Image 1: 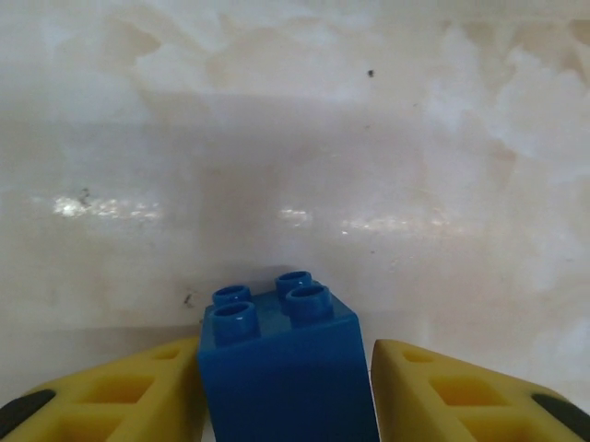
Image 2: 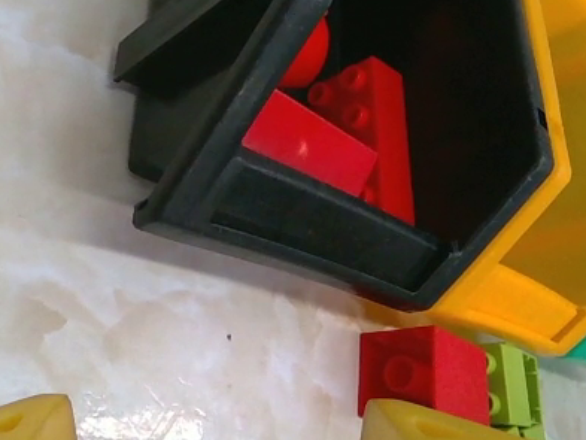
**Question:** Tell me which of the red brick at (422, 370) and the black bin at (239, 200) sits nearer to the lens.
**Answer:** black bin

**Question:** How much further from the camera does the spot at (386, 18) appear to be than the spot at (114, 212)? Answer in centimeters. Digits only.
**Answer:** 9.3

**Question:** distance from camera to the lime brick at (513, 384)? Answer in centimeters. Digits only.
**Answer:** 25.3

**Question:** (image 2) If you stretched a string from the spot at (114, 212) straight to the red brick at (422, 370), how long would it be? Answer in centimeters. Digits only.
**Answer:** 12.3

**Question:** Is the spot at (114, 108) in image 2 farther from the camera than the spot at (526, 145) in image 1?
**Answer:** yes

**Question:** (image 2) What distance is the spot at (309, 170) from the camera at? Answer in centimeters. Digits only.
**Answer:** 18.4

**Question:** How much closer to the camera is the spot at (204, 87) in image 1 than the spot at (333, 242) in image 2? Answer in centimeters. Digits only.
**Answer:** 8.2

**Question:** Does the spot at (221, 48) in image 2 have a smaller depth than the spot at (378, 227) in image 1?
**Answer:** no

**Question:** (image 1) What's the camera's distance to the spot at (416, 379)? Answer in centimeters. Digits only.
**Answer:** 6.9

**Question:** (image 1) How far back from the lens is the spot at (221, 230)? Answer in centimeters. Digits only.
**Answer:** 9.6

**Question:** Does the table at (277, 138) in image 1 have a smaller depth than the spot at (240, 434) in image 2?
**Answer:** yes

